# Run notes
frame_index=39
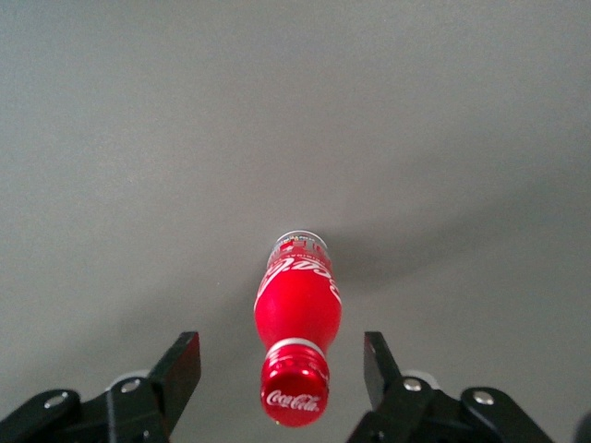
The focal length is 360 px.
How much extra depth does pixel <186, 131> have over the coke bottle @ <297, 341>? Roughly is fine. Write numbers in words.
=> Fourteen centimetres.
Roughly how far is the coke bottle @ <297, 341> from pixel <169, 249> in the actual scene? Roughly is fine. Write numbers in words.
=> Nineteen centimetres.
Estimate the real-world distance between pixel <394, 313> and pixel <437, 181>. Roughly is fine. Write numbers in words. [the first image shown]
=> Twelve centimetres.
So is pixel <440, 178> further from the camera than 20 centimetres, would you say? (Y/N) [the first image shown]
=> Y.
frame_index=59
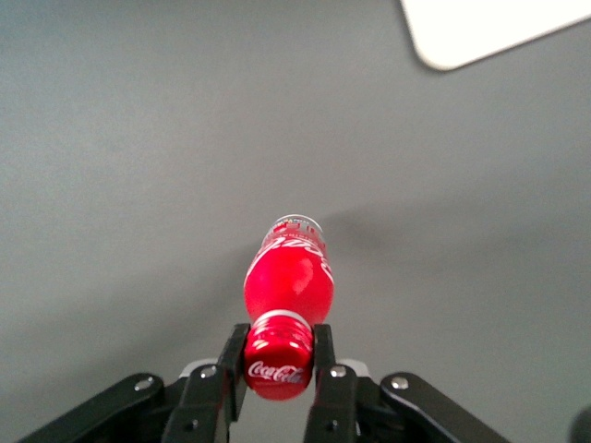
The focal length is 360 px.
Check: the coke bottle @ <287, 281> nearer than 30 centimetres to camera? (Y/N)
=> Y.
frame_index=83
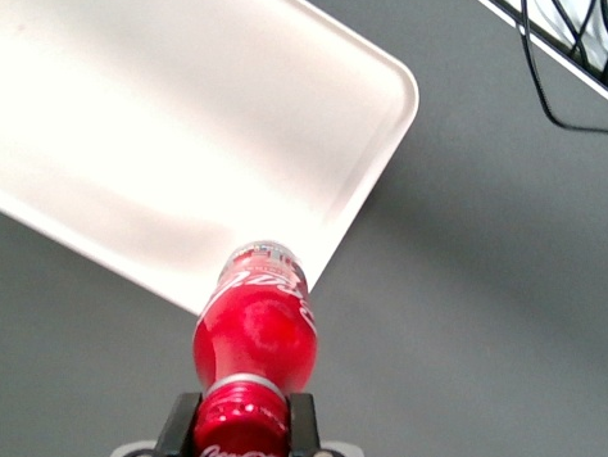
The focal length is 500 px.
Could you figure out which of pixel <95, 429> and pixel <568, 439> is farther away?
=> Pixel <568, 439>.
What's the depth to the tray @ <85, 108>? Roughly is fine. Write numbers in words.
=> Thirty-eight centimetres.
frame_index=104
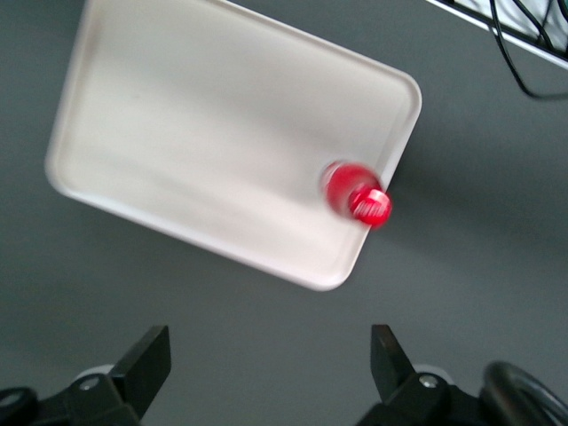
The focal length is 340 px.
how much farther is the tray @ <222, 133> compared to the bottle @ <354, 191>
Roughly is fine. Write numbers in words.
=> Ten centimetres.
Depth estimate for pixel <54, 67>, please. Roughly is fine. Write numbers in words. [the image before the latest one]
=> Thirty-seven centimetres.
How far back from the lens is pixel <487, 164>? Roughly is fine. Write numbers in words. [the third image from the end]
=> Forty-one centimetres.
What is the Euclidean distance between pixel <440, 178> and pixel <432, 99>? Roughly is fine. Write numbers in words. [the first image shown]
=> Seven centimetres.
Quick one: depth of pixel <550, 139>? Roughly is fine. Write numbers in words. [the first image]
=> Thirty centimetres.
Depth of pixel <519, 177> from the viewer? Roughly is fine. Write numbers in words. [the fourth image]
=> Thirty-nine centimetres.
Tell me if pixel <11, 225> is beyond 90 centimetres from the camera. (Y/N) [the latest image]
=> N.
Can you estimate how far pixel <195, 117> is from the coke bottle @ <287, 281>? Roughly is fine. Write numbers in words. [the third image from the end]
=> Twenty-eight centimetres.
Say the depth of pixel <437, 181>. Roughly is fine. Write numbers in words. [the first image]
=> Thirty centimetres.
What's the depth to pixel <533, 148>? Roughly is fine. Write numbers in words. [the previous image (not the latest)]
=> Forty-four centimetres.
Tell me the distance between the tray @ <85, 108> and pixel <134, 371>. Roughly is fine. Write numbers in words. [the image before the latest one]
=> Twenty-two centimetres.
